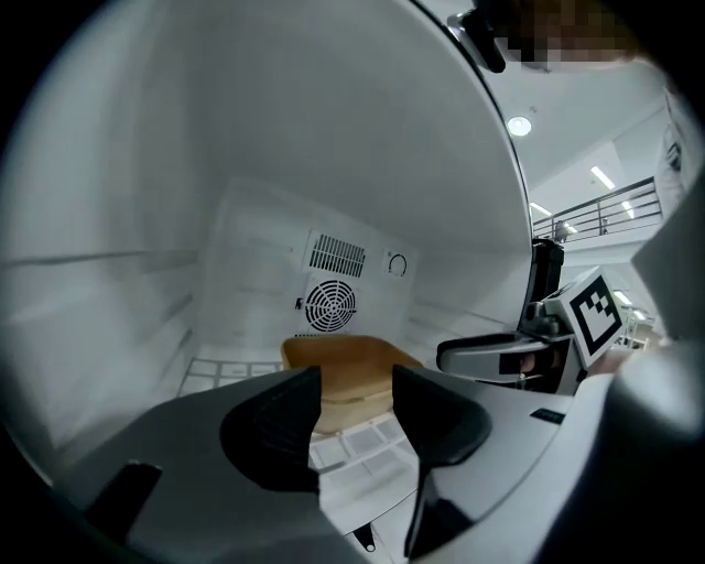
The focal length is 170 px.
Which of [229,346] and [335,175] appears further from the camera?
[229,346]

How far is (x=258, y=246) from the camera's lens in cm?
18.4

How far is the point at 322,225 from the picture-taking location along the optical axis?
222mm

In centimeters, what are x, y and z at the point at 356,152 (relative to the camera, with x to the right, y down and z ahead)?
(0.0, -9.5, 10.1)

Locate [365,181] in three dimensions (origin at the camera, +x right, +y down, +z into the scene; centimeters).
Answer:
(0.9, -9.7, 14.0)

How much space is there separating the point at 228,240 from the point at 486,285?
1.182 feet

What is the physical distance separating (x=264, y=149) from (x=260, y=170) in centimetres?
4.4

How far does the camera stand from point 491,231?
0.157 m

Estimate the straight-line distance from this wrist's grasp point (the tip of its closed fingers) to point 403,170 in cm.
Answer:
14.4

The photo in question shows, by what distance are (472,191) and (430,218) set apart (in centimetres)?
7.7

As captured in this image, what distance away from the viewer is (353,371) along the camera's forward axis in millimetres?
148

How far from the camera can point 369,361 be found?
16.6cm

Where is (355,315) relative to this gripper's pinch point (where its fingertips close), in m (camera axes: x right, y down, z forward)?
(-0.009, -0.001, 0.168)

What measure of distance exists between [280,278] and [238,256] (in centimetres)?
5.9

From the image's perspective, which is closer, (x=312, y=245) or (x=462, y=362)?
(x=462, y=362)

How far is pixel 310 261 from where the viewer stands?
8.80 inches

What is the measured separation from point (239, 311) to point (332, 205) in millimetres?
182

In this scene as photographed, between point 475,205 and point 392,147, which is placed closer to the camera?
point 392,147

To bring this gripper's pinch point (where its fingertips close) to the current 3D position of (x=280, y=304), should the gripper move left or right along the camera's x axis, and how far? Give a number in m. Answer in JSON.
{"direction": "left", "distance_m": 0.109}

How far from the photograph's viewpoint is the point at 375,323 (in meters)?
0.308

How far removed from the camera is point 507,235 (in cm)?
14.9

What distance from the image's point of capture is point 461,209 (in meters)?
0.140

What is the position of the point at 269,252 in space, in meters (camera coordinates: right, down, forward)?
(-0.108, -0.040, 0.193)

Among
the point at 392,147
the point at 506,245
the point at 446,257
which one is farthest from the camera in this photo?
the point at 446,257

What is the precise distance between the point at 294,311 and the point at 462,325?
0.263 m

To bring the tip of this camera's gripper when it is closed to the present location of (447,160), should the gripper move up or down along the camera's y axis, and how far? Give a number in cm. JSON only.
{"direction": "up", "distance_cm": 13.5}

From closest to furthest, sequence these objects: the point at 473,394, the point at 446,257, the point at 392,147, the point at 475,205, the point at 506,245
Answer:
1. the point at 473,394
2. the point at 392,147
3. the point at 475,205
4. the point at 506,245
5. the point at 446,257
